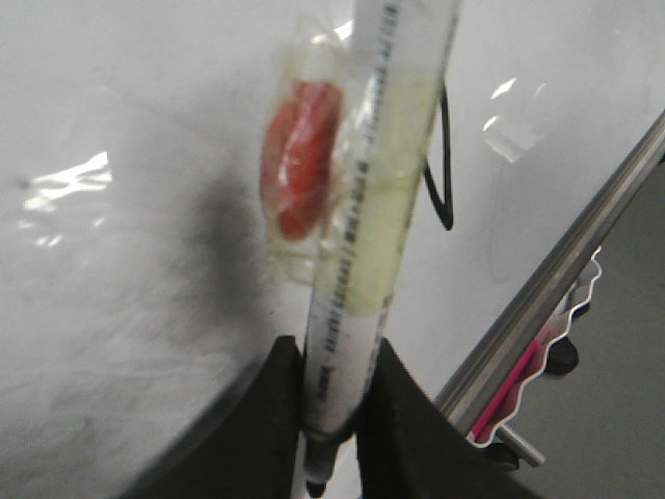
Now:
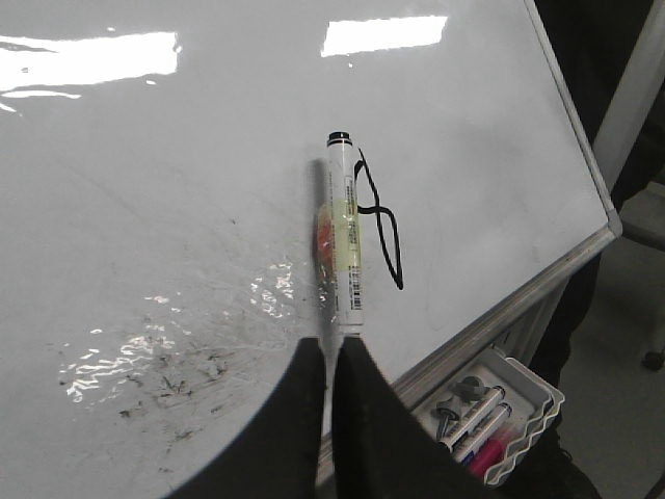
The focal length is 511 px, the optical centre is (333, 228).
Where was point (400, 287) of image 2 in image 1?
[448, 225]
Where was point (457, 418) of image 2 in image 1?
hidden
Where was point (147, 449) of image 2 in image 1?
out of view
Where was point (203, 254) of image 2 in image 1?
out of view
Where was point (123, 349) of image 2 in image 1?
out of view
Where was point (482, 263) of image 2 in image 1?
[577, 137]
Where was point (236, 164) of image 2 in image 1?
out of view
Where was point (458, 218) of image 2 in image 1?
[551, 59]
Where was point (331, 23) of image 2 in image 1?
out of view
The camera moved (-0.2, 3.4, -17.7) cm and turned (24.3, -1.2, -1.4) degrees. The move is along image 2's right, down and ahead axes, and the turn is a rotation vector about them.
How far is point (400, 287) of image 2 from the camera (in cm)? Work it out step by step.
Match in image 1: (448, 225)
Lens distortion: small
With the camera's turn undone = (448, 225) rotated by (-24.3, 1.2, 1.4) degrees = (468, 459)
Shift in y = 459 - 287 = 172 px
Pixels from centre = 459 - 228 = 231 px
Depth = (focal length * move down - pixels from centre * move ahead) / shift = (511 * 3.4 - 231 * (-17.7)) / 172 = (1737.4 - (-4088.7)) / 172 = 5826.1 / 172 = 33.9 cm
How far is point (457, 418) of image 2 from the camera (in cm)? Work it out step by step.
Match in image 1: hidden, so can't triangulate
Depth ~ 49.9 cm
